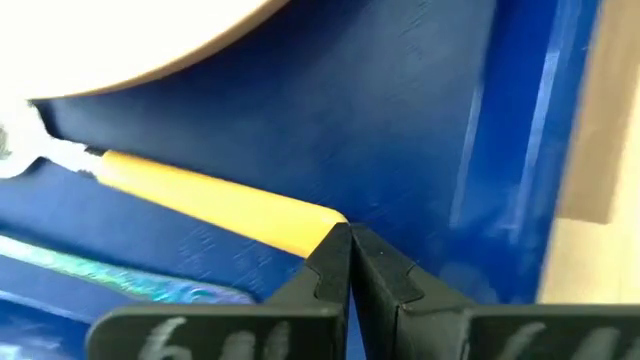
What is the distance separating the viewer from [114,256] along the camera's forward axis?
13.8 centimetres

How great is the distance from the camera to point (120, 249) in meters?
0.14

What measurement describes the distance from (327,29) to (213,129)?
58 millimetres

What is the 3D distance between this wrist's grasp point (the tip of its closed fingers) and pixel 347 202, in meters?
0.02

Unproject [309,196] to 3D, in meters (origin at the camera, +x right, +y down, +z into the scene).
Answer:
(-0.005, 0.005, 0.123)

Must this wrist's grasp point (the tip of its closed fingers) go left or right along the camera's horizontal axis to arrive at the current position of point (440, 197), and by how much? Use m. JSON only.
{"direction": "right", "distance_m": 0.033}

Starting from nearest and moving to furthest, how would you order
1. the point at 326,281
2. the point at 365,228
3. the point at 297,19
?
the point at 326,281, the point at 365,228, the point at 297,19

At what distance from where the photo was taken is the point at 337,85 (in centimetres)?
12.1

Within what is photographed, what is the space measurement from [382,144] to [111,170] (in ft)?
0.35

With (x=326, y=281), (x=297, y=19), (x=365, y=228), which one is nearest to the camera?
(x=326, y=281)

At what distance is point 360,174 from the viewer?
0.12 meters

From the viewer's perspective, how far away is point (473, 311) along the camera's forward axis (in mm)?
37

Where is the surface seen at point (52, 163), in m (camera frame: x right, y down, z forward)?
(-0.113, -0.008, 0.134)

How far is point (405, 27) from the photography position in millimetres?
117

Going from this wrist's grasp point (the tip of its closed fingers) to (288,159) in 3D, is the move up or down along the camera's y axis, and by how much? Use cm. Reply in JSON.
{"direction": "up", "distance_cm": 2.8}

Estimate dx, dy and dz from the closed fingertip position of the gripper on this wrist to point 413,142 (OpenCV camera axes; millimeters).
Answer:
(23, -34, 9)

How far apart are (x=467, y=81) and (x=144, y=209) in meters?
0.14

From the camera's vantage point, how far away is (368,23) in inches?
4.66

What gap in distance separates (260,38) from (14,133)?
0.352 feet

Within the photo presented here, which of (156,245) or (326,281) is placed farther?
(156,245)

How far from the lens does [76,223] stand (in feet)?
0.45

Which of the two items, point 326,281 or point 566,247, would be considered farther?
point 566,247

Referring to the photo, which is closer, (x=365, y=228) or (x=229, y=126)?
(x=365, y=228)

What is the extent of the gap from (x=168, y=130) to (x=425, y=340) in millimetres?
121

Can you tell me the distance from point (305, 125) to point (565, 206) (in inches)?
3.98

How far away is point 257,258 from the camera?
13.1 cm

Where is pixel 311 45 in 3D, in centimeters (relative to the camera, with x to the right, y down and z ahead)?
(-0.4, -5.2, 12.1)
